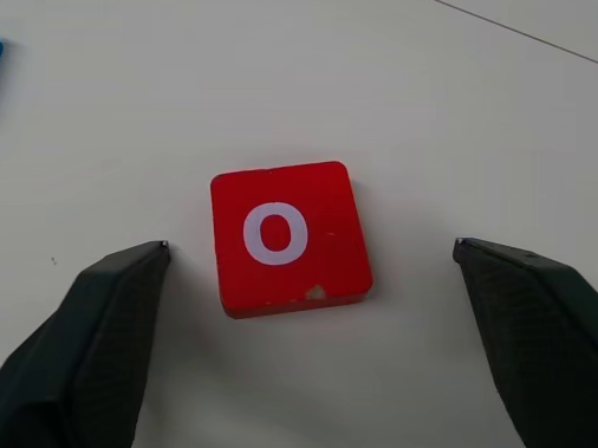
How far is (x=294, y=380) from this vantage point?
0.322 feet

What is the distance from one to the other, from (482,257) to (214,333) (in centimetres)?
5.7

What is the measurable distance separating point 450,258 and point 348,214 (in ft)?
0.09

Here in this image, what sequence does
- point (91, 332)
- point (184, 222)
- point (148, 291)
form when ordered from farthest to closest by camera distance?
point (184, 222) → point (148, 291) → point (91, 332)

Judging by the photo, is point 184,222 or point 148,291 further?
point 184,222

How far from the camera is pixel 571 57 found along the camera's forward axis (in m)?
0.15

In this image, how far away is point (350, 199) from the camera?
10.5 cm

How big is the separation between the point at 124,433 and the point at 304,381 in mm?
39

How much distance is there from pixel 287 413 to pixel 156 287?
0.04 metres

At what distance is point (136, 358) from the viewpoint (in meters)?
0.08

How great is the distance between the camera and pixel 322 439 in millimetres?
93

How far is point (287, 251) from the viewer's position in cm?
9.9

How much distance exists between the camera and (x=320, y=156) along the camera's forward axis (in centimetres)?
12.1

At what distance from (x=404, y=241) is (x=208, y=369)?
0.172 ft

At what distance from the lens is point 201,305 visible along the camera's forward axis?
103 mm

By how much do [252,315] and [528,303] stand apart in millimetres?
53

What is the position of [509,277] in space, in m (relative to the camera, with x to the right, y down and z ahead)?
(0.036, 0.009, 0.083)

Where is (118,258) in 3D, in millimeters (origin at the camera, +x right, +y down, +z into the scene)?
(-34, 7, 87)

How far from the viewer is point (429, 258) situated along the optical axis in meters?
0.11

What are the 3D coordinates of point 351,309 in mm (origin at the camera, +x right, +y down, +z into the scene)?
(12, 19, 106)

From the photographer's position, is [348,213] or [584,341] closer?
[584,341]

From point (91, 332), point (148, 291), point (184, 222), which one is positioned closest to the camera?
point (91, 332)

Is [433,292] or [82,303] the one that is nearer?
[82,303]
